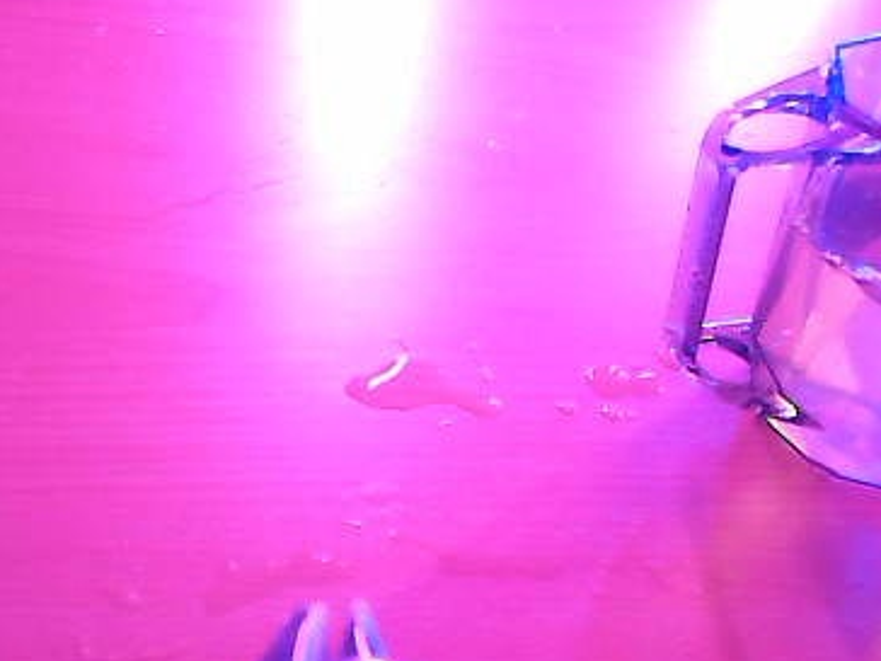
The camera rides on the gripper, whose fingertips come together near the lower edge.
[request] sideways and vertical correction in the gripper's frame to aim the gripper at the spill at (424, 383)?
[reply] Right by 3 mm and down by 113 mm.
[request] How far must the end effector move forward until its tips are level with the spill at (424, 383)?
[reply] About 183 mm.
